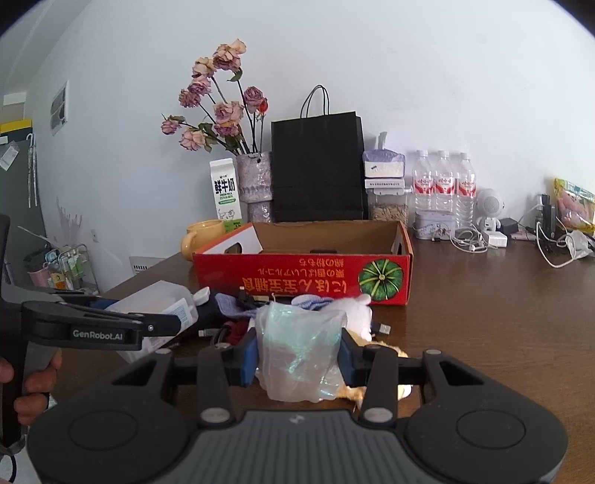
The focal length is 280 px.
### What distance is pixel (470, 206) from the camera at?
648mm

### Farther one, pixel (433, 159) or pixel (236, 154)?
pixel (236, 154)

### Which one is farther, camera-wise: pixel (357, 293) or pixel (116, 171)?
pixel (116, 171)

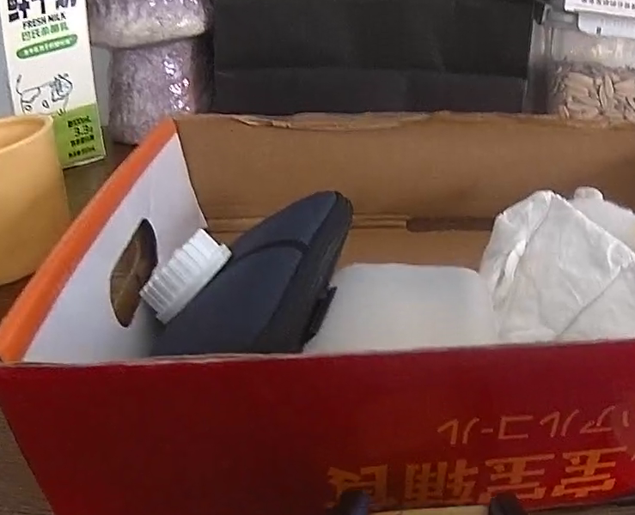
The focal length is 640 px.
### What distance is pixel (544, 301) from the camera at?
239mm

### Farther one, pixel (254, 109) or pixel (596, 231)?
pixel (254, 109)

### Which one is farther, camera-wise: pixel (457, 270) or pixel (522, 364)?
pixel (457, 270)

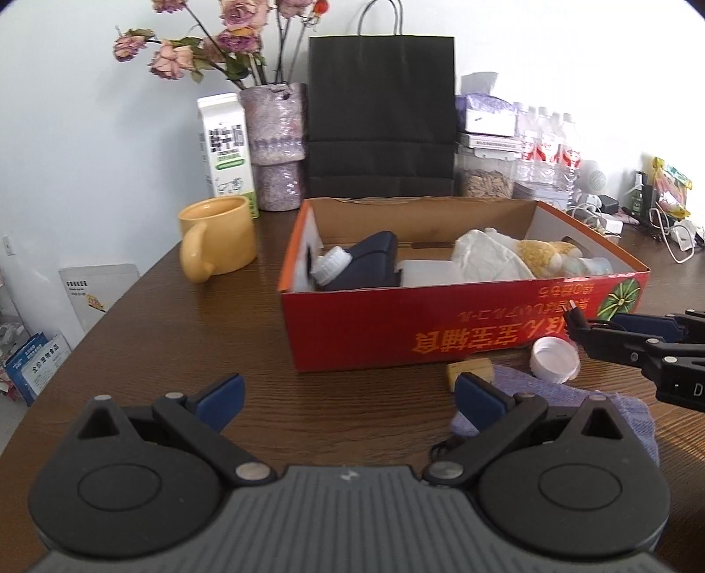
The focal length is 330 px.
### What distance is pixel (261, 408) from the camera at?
214mm

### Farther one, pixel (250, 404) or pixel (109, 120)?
pixel (109, 120)

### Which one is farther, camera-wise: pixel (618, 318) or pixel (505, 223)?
pixel (505, 223)

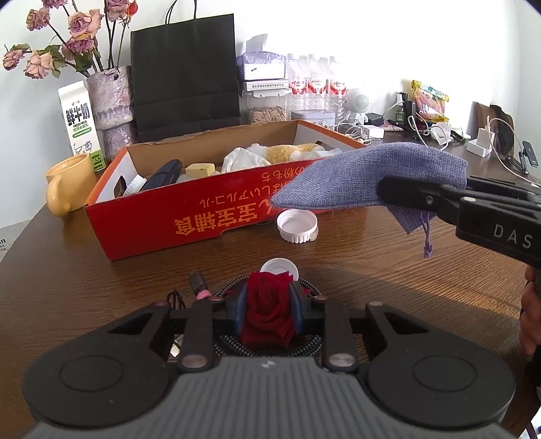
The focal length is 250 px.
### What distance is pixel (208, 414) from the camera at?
40mm

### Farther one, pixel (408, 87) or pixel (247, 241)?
pixel (408, 87)

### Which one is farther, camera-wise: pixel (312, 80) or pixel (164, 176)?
pixel (312, 80)

